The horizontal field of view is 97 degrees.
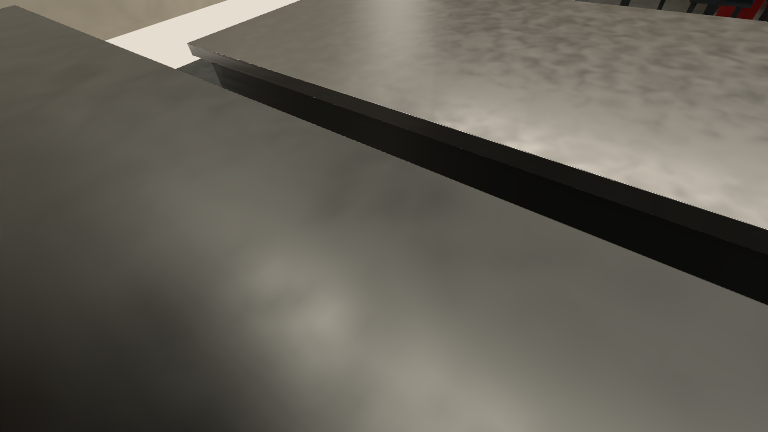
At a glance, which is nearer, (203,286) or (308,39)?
(203,286)

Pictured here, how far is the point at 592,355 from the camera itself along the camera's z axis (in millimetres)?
138

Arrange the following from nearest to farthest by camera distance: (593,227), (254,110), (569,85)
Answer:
1. (254,110)
2. (593,227)
3. (569,85)

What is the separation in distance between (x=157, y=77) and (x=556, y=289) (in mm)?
418

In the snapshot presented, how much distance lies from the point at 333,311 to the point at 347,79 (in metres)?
0.92

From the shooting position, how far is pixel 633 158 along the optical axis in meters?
0.65

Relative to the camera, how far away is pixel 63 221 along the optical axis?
0.707 ft

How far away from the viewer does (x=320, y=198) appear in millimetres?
213

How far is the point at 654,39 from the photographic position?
3.313ft

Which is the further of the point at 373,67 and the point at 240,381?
the point at 373,67

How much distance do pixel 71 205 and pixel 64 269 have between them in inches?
2.38

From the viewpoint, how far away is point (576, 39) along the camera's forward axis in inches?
41.30

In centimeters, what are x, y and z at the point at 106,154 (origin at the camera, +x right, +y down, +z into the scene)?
(-21.5, -4.8, 26.5)

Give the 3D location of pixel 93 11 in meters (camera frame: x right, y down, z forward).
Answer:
(-3.931, -2.767, 4.639)

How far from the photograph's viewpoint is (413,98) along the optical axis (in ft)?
2.85

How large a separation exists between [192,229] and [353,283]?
10.7 cm

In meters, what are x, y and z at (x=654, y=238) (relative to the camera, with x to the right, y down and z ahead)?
(0.540, 0.045, 0.684)

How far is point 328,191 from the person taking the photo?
8.56 inches

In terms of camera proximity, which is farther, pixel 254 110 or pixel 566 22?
pixel 566 22

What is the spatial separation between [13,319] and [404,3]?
5.210 feet

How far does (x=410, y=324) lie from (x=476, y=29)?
1.26 meters

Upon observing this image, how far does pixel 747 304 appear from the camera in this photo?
148mm

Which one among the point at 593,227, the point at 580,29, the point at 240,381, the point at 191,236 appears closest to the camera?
the point at 240,381
